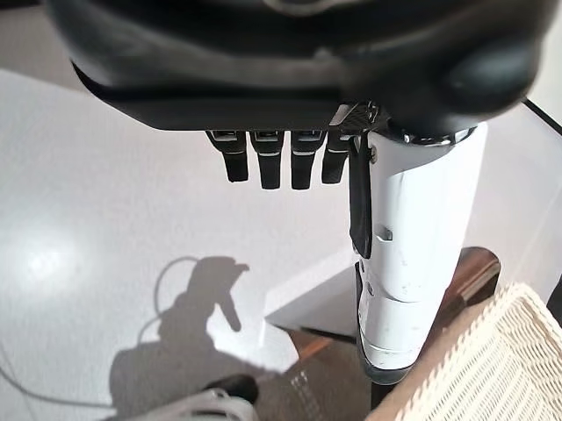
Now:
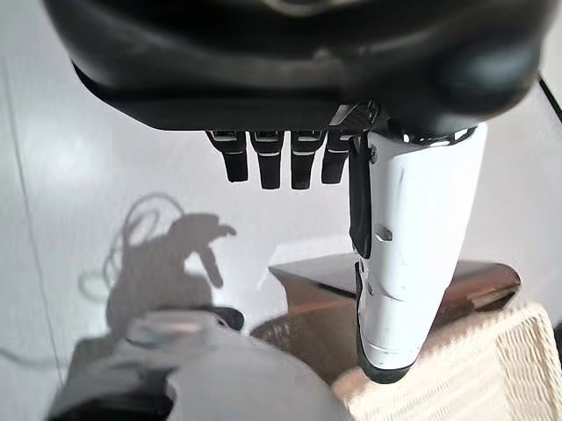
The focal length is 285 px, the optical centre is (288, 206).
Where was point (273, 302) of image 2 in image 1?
[279, 353]
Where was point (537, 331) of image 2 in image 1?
[530, 308]
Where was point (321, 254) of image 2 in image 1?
[314, 287]
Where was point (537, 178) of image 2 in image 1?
[489, 139]
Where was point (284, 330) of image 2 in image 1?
[301, 379]
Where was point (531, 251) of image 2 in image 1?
[510, 208]
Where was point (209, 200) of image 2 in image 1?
[185, 274]
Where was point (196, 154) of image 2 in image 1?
[158, 234]
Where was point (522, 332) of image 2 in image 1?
[517, 313]
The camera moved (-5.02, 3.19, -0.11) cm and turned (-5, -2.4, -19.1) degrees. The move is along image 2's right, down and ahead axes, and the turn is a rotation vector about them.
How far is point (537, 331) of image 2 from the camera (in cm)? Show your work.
Same point in image 1: (530, 308)
Lens distortion: small
Without the rotation = (530, 308) rotated by (5, 2.4, 19.1) degrees = (498, 358)
Disparity in x = 498 − 537 = -39 px
Pixels from centre = 498 − 288 = 210 px
Depth = (focal length × move right − pixels from centre × move ahead) ÷ disparity = (285 × (-5.02) − 210 × (-0.11)) ÷ (-39) = (-1430.7 − (-23.1)) ÷ (-39) = -1407.6 ÷ (-39) = 36.1 cm
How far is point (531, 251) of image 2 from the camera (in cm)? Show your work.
Same point in image 1: (510, 208)
Lens distortion: small
Without the rotation = (510, 208) rotated by (5, 2.4, 19.1) degrees = (518, 260)
Disparity in x = 518 − 531 = -13 px
Pixels from centre = 518 − 288 = 230 px
Depth = (focal length × move right − pixels from centre × move ahead) ÷ disparity = (285 × (-5.02) − 230 × (-0.11)) ÷ (-13) = (-1430.7 − (-25.3)) ÷ (-13) = -1405.4 ÷ (-13) = 108.1 cm
